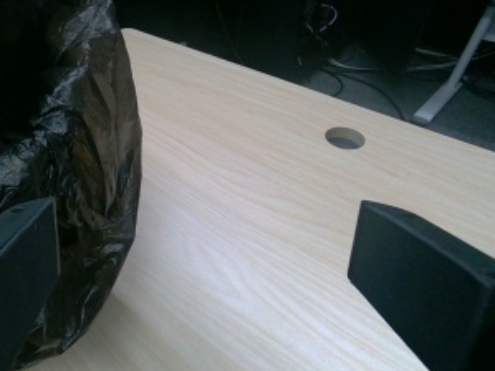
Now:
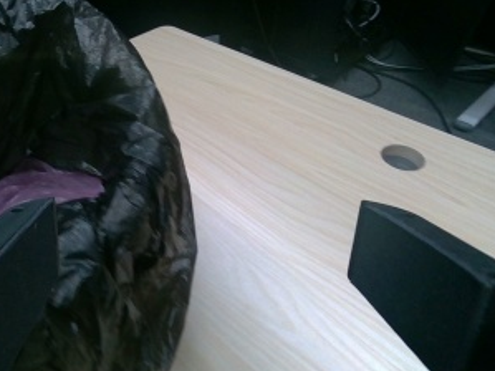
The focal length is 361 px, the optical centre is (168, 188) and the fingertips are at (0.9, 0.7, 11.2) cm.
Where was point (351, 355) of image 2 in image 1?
[292, 315]
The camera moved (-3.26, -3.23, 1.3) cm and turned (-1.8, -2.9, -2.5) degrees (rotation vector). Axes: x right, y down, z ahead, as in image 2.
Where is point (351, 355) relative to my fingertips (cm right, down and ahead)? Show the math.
Match in image 1: (292, 315)
Lens distortion: small
Without the rotation = (292, 315) rotated by (1.8, 2.9, 2.5) degrees = (306, 310)
Parallax in x = 306 - 351 = -45 px
Pixels from centre = 306 - 168 = 138 px
Depth = (focal length * move right - pixels from centre * move ahead) / parallax = (361 * (-3.26) - 138 * 1.3) / (-45) = (-1176.86 - 179.4) / (-45) = -1356.26 / (-45) = 30.1 cm
Right of the camera: about 15.4 cm
Down from the camera: about 14.1 cm
Offset = (right, down, depth) - fingertips = (15.4, 14.1, 30.1) - (0.9, 0.7, 11.2) = (14.5, 13.4, 18.9) cm
Would the fingertips close on that exact spot? no
